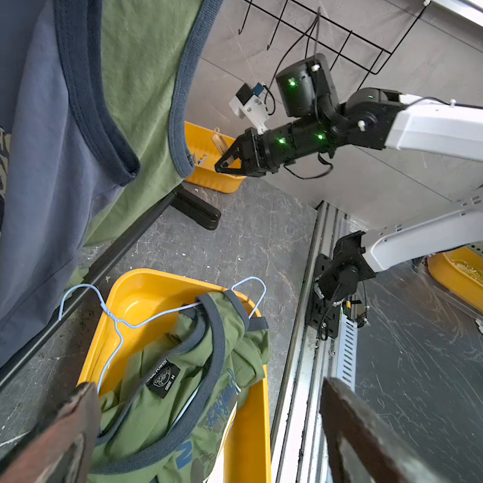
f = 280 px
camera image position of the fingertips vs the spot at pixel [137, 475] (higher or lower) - higher
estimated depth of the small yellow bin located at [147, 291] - 47.9 centimetres
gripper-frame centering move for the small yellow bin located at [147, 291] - left: 10.5 centimetres, down: 20.2 centimetres
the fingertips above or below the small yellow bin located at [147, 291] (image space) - below
